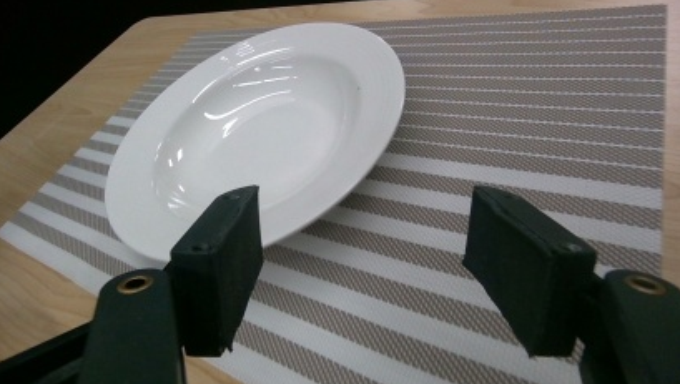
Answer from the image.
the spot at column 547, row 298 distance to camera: 6.9 cm
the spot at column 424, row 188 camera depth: 20.9 cm
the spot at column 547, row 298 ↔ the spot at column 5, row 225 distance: 43.7 cm
